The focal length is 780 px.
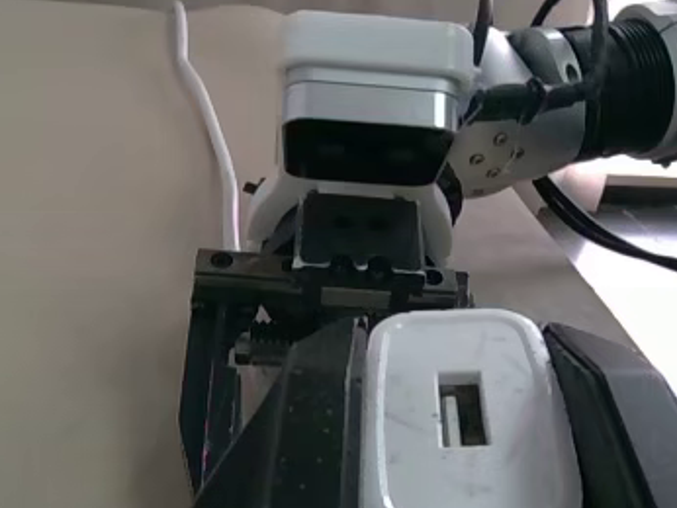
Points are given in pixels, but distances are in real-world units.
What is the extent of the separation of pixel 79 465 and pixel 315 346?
164 mm

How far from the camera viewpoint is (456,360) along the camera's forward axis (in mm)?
89

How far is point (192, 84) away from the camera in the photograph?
48.7 centimetres

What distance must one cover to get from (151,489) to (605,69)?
222 mm

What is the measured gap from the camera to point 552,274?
1.163ft

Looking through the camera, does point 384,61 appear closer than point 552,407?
No

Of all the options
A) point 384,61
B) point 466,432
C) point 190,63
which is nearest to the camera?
point 466,432

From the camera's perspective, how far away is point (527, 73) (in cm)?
30.1

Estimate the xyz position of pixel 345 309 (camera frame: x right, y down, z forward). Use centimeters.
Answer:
(0.2, 1.6, 21.6)

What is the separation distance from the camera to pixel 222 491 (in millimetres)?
67

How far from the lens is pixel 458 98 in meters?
0.184

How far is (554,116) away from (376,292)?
0.134 metres

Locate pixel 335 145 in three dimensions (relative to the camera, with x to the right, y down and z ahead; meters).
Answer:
(0.000, -0.027, 0.192)

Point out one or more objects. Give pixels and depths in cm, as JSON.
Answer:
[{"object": "white charger", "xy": [468, 438], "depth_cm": 8.2}]

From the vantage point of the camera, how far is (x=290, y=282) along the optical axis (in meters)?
0.216

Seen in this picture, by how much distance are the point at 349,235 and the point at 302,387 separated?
0.462ft

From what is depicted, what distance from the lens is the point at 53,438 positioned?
23.5cm

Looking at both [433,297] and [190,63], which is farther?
[190,63]
